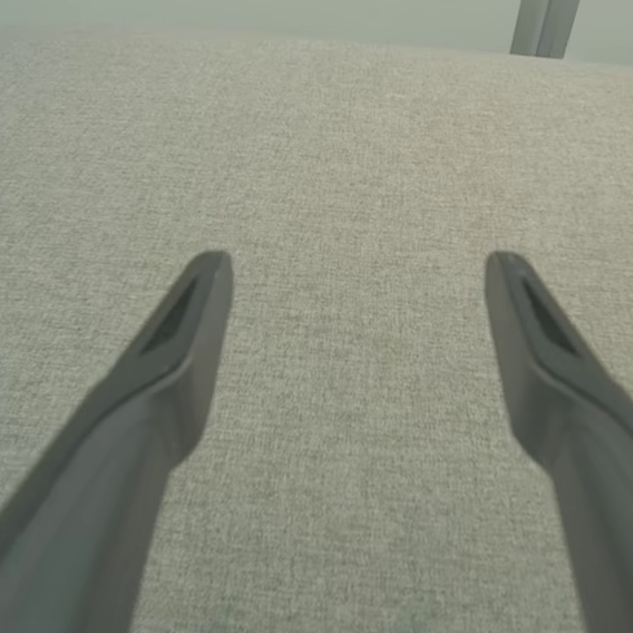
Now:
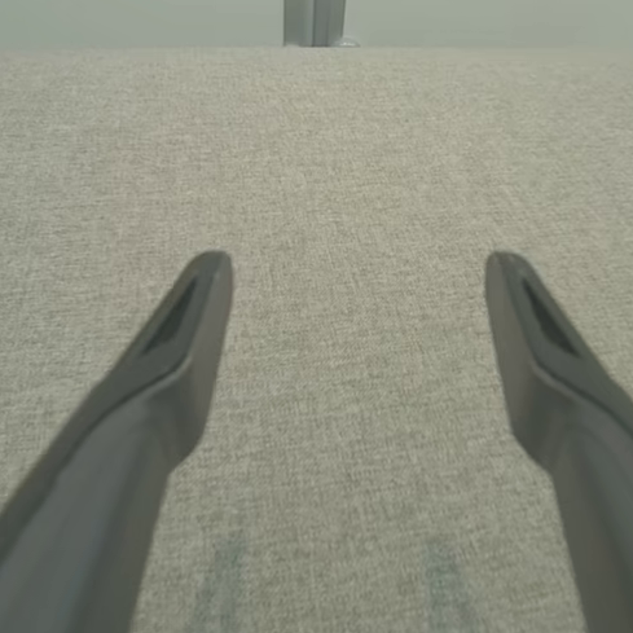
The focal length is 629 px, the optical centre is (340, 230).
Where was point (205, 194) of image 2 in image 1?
[514, 153]
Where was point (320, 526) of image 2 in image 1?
[629, 364]
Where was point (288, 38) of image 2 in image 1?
[514, 54]
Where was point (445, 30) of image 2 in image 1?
out of view
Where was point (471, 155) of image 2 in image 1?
out of view
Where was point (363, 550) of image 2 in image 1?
out of view
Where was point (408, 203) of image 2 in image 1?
out of view
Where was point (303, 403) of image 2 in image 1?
[609, 293]
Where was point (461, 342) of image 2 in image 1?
out of view
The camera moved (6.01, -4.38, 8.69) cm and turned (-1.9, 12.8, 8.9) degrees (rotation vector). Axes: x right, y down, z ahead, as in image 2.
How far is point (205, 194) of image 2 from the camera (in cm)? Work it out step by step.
Same point in image 1: (514, 153)
Lens distortion: small
With the camera's turn undone = (514, 153) rotated by (1.9, -12.8, -8.9) degrees = (355, 120)
Parallax in x = 355 − 205 = 150 px
Pixels from centre = 355 − 340 = 15 px
Depth = (focal length × move right − pixels from centre × move ahead) / parallax = (629 × 6.01 − 15 × 8.69) / 150 = (3780.29 − 130.35) / 150 = 3649.94 / 150 = 24.3 cm
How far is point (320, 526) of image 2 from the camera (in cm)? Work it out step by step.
Same point in image 1: (629, 364)
Lens distortion: small
With the camera's turn undone = (629, 364) rotated by (1.9, -12.8, -8.9) degrees = (486, 301)
Parallax in y = 301 − 526 = -225 px
Pixels from centre = 301 − 230 = 71 px
Depth = (focal length × move down − pixels from centre × move ahead) / parallax = (629 × (-4.38) − 71 × 8.69) / (-225) = (-2755.02 − 616.99) / (-225) = -3372.01 / (-225) = 15.0 cm
